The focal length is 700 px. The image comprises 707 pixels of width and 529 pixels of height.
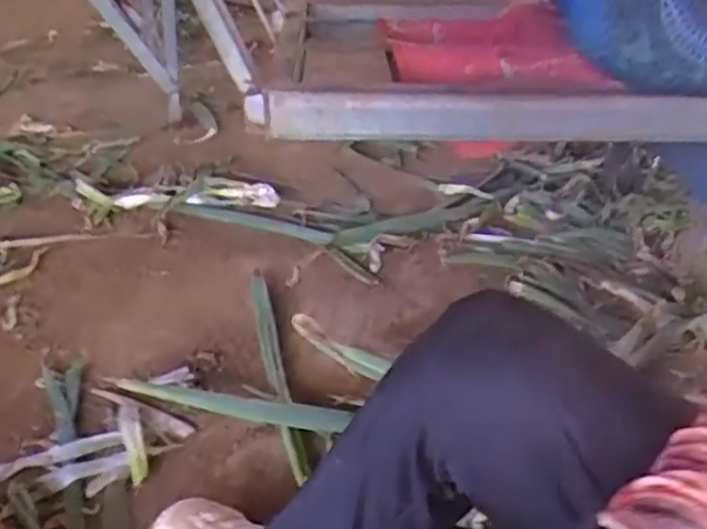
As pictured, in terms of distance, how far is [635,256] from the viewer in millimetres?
1339

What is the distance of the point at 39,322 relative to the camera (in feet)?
3.931

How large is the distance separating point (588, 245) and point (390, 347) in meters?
0.531

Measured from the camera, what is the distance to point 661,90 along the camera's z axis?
1.025 metres

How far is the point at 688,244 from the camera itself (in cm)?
120.8

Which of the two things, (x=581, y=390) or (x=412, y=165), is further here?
(x=412, y=165)

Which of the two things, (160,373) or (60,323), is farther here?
(60,323)

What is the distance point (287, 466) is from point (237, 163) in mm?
1200

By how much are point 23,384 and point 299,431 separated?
437 mm

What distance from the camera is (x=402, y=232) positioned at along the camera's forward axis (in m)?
1.445

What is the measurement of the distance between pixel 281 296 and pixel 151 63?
1.001 m

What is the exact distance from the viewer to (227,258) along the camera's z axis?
4.660ft

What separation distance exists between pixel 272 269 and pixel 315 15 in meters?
0.800

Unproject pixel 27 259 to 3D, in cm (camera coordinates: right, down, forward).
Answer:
(-63.8, -1.0, 137.6)

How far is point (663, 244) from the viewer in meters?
1.305

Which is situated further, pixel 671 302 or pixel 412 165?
pixel 412 165

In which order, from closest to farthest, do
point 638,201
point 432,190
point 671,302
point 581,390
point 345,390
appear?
point 581,390, point 345,390, point 671,302, point 638,201, point 432,190

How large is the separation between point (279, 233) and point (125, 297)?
0.363 m

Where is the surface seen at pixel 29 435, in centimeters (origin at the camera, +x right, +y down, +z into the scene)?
(-44.7, 23.7, 97.1)

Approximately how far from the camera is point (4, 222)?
1.510 metres

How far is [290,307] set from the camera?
1268 millimetres

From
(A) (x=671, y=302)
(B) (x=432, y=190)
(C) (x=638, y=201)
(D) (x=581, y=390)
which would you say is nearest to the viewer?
(D) (x=581, y=390)

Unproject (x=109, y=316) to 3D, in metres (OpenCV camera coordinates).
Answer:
(-0.429, 0.091, 1.234)
